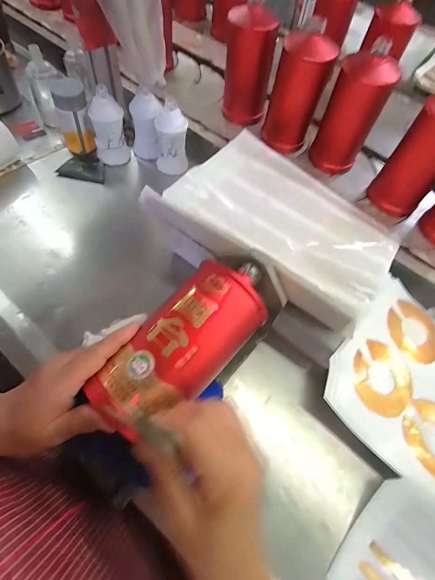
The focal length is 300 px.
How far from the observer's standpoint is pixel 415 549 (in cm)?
29.9

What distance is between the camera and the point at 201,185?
455 millimetres

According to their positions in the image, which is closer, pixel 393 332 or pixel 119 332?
pixel 119 332

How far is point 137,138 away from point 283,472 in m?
0.572

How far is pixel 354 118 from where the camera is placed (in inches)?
19.28

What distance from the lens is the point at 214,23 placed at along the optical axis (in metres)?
0.796

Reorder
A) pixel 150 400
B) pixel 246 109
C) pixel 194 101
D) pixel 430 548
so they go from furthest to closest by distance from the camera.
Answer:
1. pixel 194 101
2. pixel 246 109
3. pixel 430 548
4. pixel 150 400

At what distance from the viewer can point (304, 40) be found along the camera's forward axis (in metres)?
0.460

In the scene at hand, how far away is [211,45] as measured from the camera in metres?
0.761

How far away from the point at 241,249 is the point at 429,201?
421 mm

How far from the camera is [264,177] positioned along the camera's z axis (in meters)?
0.478

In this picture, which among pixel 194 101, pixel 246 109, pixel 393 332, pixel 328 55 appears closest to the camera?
pixel 393 332

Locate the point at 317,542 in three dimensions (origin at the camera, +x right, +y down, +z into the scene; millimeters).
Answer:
(98, 247, 293)

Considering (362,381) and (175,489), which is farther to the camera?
(362,381)

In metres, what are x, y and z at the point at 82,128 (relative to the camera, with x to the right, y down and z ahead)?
(-0.232, -0.278, 0.516)

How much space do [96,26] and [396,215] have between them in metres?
0.577

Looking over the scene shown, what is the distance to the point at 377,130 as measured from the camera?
635mm

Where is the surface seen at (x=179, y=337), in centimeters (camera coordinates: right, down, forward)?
(-3.2, 4.0, 25.6)

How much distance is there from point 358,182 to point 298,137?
0.466 feet

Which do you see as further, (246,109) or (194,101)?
(194,101)

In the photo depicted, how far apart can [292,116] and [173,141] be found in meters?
0.221

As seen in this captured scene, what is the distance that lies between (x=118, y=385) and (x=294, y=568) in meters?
0.241

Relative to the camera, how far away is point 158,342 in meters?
0.255
